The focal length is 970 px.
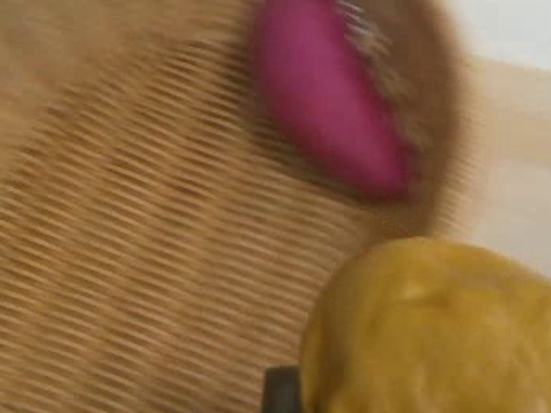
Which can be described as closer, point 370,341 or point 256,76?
point 370,341

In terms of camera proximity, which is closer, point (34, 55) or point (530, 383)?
point (530, 383)

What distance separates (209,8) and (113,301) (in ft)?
0.468

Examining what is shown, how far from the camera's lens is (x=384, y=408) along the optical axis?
0.504ft

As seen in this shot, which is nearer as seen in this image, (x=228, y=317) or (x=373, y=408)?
(x=373, y=408)

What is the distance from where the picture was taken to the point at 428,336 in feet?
0.520

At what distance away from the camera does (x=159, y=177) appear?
438 millimetres

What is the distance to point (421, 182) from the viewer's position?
1.299 ft

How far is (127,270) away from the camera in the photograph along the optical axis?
0.425m

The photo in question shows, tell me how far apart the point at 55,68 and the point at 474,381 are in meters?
0.341

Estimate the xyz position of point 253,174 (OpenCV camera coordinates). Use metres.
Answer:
(-0.010, -0.014, 0.433)

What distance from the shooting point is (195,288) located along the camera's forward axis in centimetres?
41.8

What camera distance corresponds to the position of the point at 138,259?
1.398 feet

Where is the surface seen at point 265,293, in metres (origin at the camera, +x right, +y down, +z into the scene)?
(-0.004, 0.037, 0.413)

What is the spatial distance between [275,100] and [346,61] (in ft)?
0.113

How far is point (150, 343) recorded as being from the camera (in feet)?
1.352
